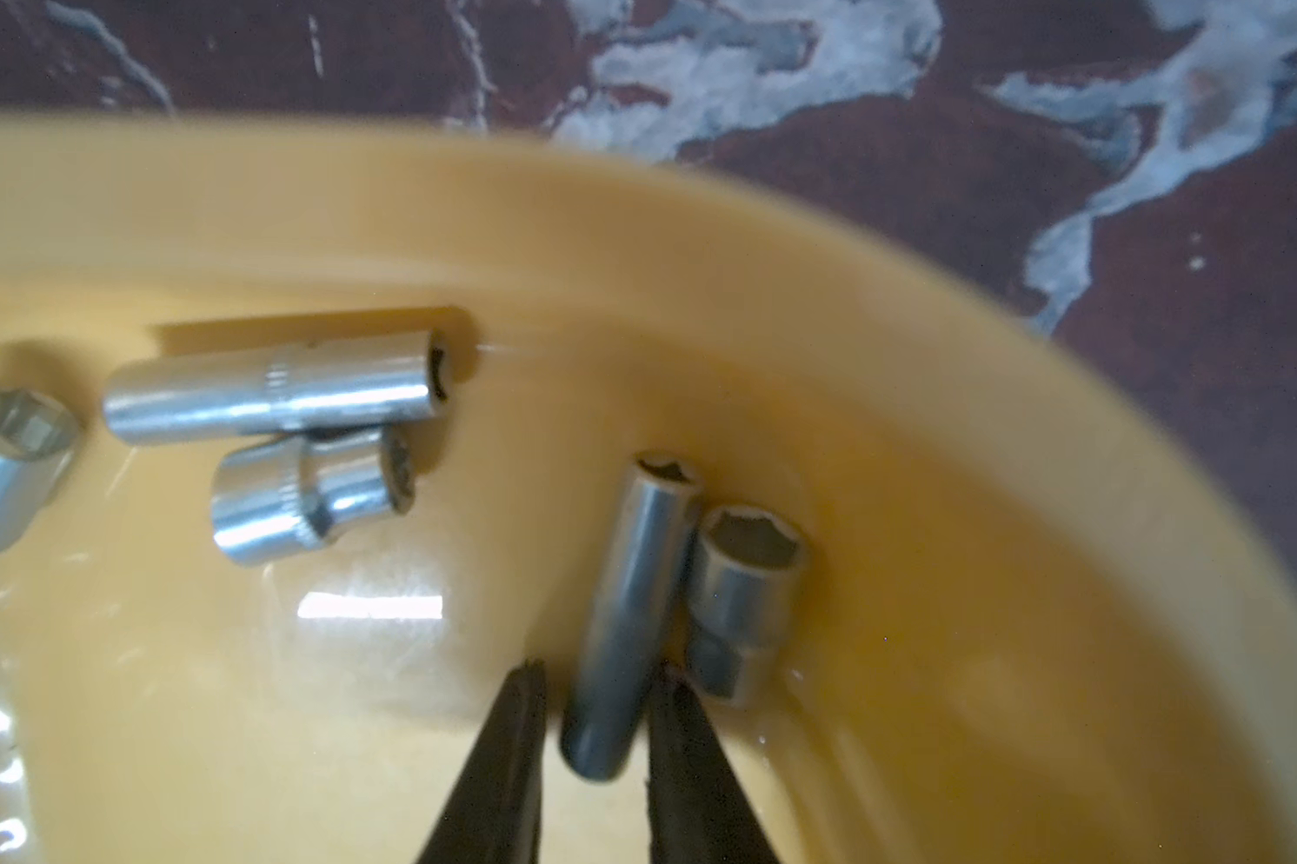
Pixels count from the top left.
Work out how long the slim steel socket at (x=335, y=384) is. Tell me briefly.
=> Roughly 5.0cm.
